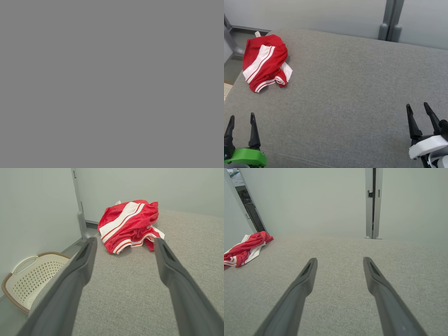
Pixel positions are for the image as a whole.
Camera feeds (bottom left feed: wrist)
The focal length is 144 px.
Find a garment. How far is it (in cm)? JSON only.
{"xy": [130, 225], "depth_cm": 33.8}
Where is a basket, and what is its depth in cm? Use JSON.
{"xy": [31, 277], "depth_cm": 63.2}
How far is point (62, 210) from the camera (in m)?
0.72
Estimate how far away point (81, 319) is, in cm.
21.7
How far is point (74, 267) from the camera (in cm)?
7.8
